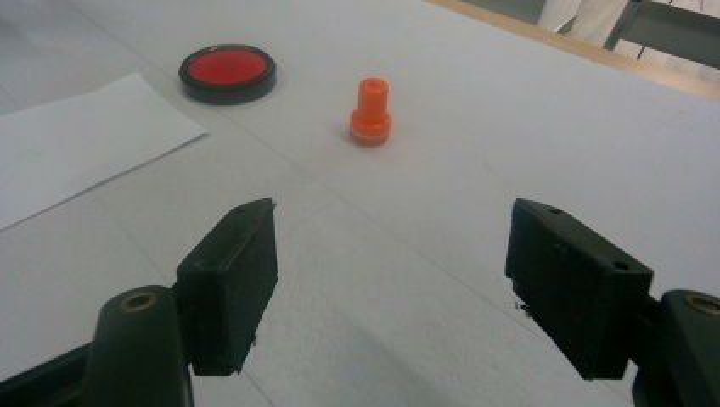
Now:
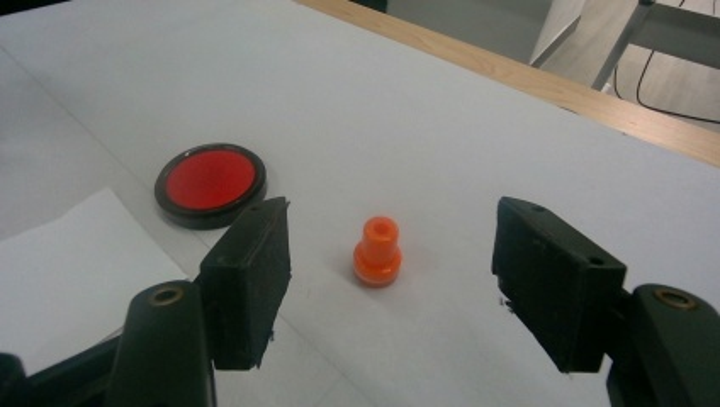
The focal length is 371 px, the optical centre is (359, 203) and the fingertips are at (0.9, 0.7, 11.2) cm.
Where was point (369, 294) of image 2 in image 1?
[363, 149]
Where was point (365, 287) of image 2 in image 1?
[361, 145]
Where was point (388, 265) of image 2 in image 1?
[378, 121]
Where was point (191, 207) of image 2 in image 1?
[210, 83]
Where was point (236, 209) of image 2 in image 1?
[251, 88]
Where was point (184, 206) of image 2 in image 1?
[205, 81]
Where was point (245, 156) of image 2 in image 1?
[258, 54]
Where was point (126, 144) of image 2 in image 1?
[152, 47]
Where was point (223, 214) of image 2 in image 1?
[238, 90]
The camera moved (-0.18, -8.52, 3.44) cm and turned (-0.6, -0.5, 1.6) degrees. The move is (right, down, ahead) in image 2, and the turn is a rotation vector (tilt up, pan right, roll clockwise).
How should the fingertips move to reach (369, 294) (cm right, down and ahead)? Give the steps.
Same point in image 1: (363, 149)
Lens distortion: small
Corrected for the turn = (363, 149) rotated by (0.6, 0.5, -1.6) degrees = (365, 145)
Disparity in y = 145 − 294 = -149 px
Pixels from centre = 145 − 203 = -58 px
Depth = (focal length × move down − pixels from centre × move ahead) / disparity = (371 × (-8.52) − (-58) × 3.44) / (-149) = (-3160.92 − (-199.52)) / (-149) = -2961.4 / (-149) = 19.9 cm
Right of the camera = (x − centre x) × depth / focal length = (369 − 359) × 19.9 / 371 = 0.5 cm
Down from the camera = (y − centre y) × depth / focal length = (294 − 203) × 19.9 / 371 = 4.9 cm
From the fingertips = (right, down, depth) − fingertips = (0.5, 4.9, 19.9) − (0.9, 0.7, 11.2) = (-0.4, 4.2, 8.7) cm
Between the fingers? no
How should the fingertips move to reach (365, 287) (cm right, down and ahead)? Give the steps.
Same point in image 1: (361, 145)
Lens distortion: small
Corrected for the turn = (361, 145) rotated by (0.6, 0.5, -1.6) degrees = (363, 141)
Disparity in y = 141 − 287 = -146 px
Pixels from centre = 141 − 203 = -62 px
Depth = (focal length × move down − pixels from centre × move ahead) / disparity = (371 × (-8.52) − (-62) × 3.44) / (-146) = (-3160.92 − (-213.28)) / (-146) = -2947.64 / (-146) = 20.2 cm
Right of the camera = (x − centre x) × depth / focal length = (365 − 359) × 20.2 / 371 = 0.3 cm
Down from the camera = (y − centre y) × depth / focal length = (287 − 203) × 20.2 / 371 = 4.6 cm
From the fingertips = (right, down, depth) − fingertips = (0.3, 4.6, 20.2) − (0.9, 0.7, 11.2) = (-0.6, 3.9, 9.0) cm
Between the fingers? no
